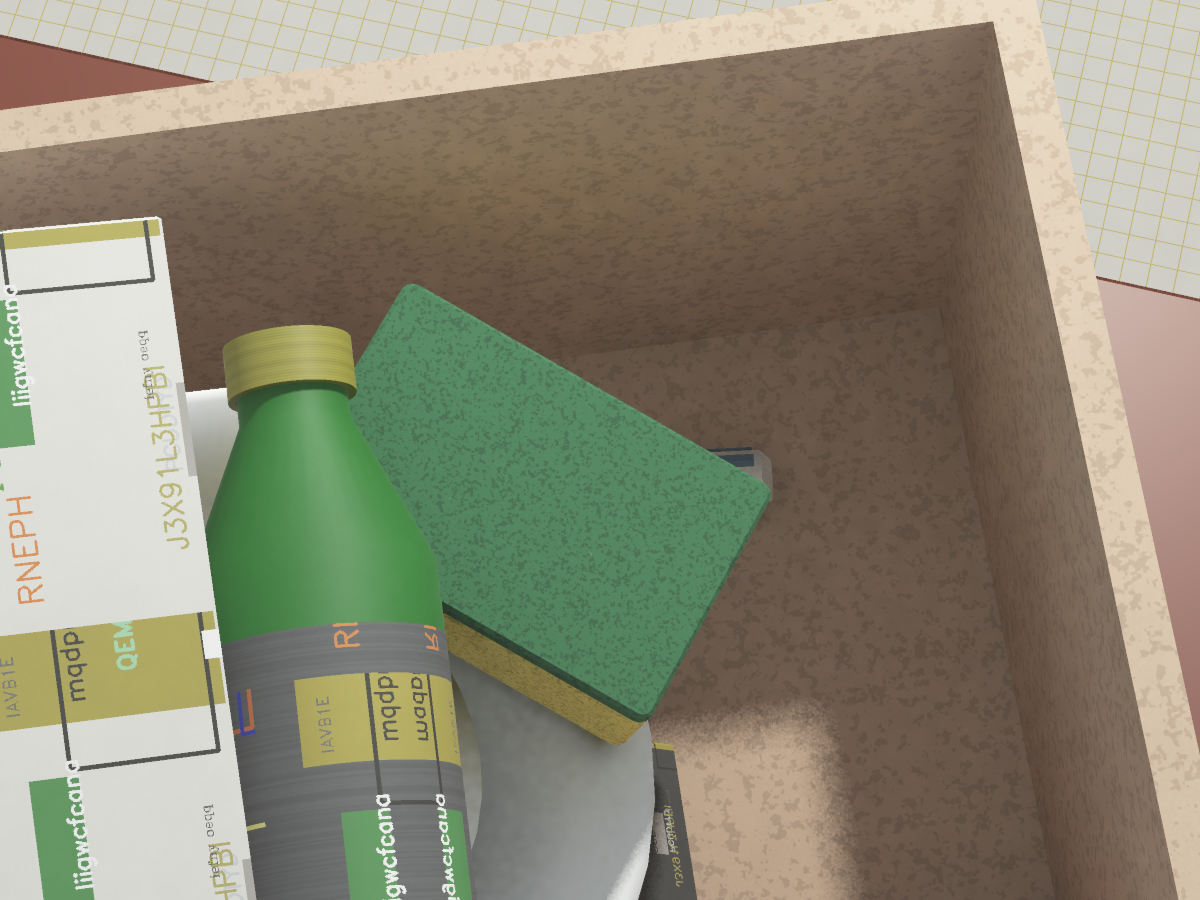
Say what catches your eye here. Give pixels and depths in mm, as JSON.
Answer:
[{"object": "bottle", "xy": [331, 642], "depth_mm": 746}]

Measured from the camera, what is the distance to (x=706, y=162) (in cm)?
87.1

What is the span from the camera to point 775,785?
3.032ft

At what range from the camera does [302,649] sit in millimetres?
746

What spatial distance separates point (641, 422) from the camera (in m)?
0.823

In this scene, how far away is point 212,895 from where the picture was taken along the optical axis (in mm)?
696

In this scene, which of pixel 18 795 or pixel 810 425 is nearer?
pixel 18 795

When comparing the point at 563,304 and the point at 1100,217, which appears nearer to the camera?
the point at 563,304

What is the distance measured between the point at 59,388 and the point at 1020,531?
0.284 m

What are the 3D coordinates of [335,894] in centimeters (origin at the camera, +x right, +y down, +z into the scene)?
(-5.7, 9.6, 73.3)

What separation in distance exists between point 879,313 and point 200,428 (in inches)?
8.96

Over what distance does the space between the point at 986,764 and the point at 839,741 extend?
40mm

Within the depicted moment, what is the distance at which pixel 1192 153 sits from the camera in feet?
6.335

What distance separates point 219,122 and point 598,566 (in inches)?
5.51

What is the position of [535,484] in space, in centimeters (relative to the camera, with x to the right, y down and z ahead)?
(-1.5, 0.8, 81.4)

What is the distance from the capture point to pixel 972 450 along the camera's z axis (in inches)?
37.38

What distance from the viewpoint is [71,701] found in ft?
2.292
